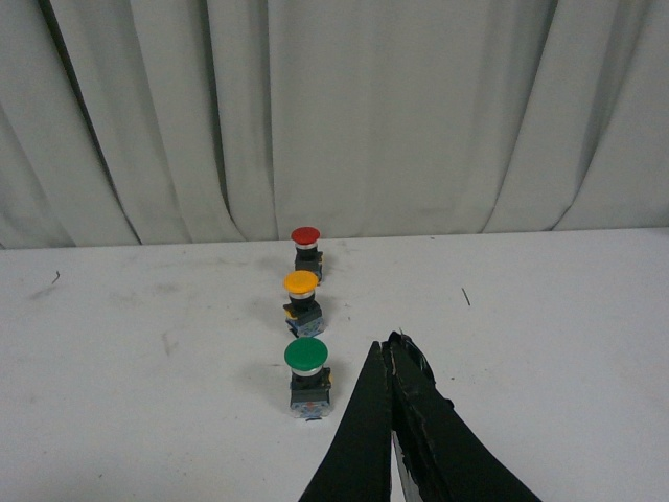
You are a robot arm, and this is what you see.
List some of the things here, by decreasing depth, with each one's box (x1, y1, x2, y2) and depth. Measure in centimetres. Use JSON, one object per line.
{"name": "gray curtain", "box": [0, 0, 669, 248], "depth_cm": 55.8}
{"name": "red push button", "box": [291, 227, 320, 246], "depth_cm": 54.7}
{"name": "yellow push button", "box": [283, 270, 319, 295], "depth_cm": 45.5}
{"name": "green push button", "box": [284, 338, 328, 371], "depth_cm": 36.2}

